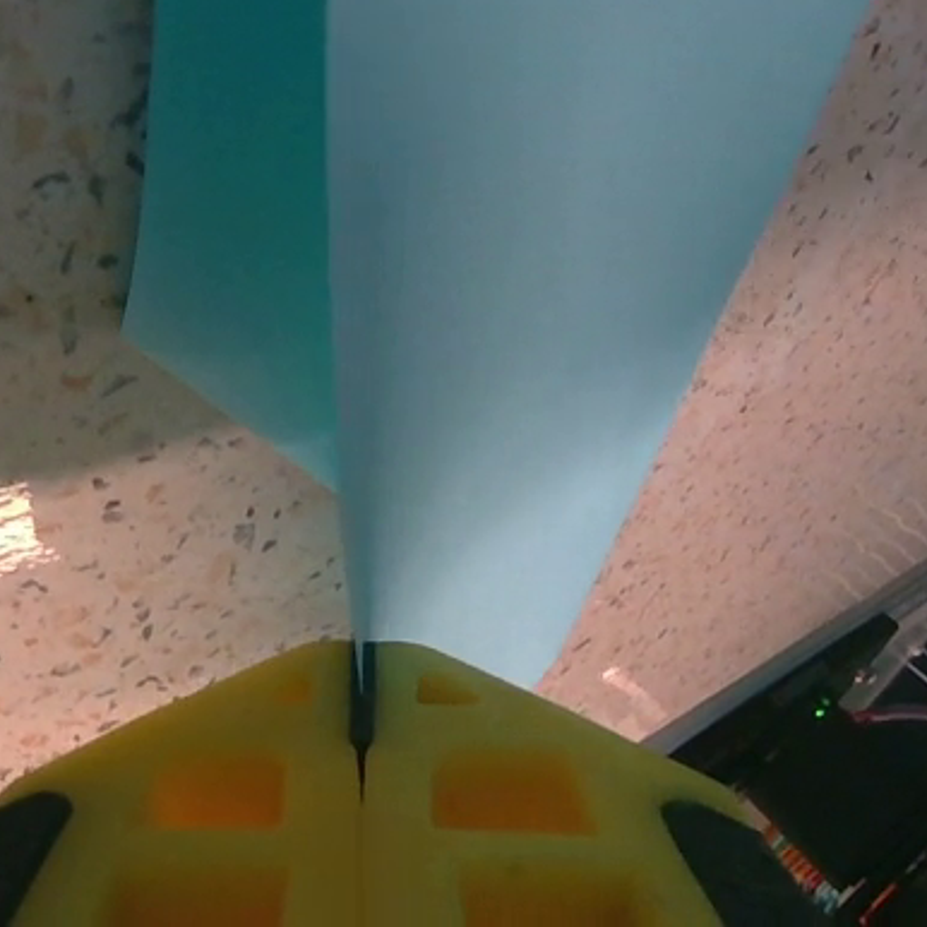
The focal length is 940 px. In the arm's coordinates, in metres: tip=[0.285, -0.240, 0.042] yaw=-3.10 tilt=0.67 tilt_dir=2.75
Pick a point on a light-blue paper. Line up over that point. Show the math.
Light-blue paper: pixel (503, 37)
Going straight down, the gripper lands at: (210, 493)
Gap right in the picture ≈ 0.038 m
Gap up in the picture ≈ 0.047 m
Picture right, in the arm's axes = (cos(yaw), sin(yaw)) = (cos(-3.10), sin(-3.10)) = (-0.999, -0.042)
Picture up, in the arm's axes = (-sin(yaw), cos(yaw)) = (0.042, -0.999)
Move = gap right * picture right + gap up * picture up = 0.038 * (-0.999, -0.042) + 0.047 * (0.042, -0.999) = (-0.036, -0.049) m
Target = tip + move = (0.285, -0.240) + (-0.036, -0.049) = (0.249, -0.289) m
Distance to move = sqrt((-0.036)^2 + (-0.049)^2) = 0.061 m
Lined up already (within 0.02 m)? 0.061 >= 0.02, so no
